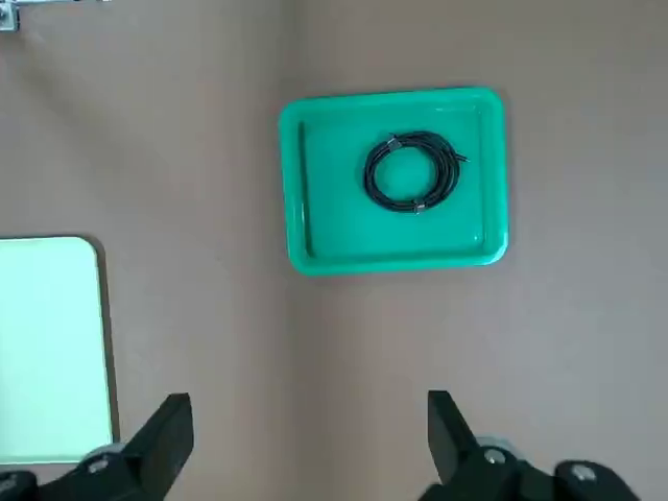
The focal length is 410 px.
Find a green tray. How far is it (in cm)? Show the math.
Pixel: (314, 245)
Endpoints: (283, 189), (507, 174)
Size in pixels = sqrt((507 - 283)^2 + (189 - 174)^2) = 225 px
Physical size: about 33.9 cm
Distance from the camera = focal length * physical size / size in pixels = 410 * 33.9 / 225 = 61.8 cm
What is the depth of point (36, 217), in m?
0.654
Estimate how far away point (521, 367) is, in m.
0.646
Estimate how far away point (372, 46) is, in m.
0.616
